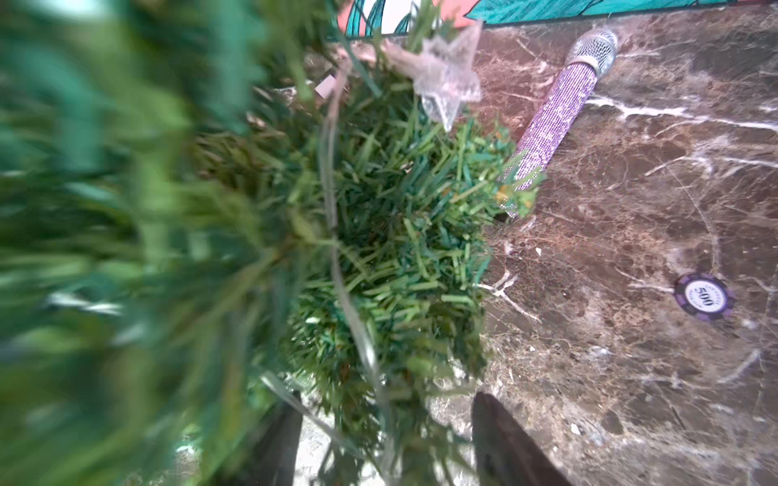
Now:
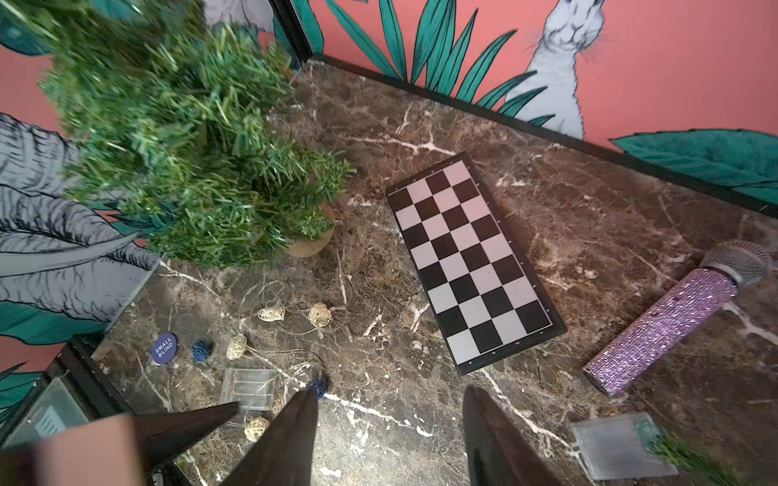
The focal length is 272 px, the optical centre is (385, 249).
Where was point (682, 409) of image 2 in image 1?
[589, 207]
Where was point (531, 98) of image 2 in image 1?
[382, 6]
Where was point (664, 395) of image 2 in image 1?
[568, 201]
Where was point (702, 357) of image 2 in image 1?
[592, 154]
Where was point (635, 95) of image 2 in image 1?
out of view
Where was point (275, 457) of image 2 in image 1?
on the gripper
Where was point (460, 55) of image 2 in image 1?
out of view
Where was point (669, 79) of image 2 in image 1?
out of view
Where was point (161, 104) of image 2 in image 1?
out of view
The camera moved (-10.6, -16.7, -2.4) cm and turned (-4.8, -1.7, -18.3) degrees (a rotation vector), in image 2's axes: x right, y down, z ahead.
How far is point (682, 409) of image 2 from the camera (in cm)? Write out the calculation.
Match in image 1: (589, 207)
Lens distortion: small, but non-square pixels can throw off triangulation
Estimated depth: about 31.6 cm
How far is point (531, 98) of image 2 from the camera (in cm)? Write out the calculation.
Match in image 1: (382, 6)
Lens distortion: small, but non-square pixels can throw off triangulation
Estimated depth: about 45.2 cm
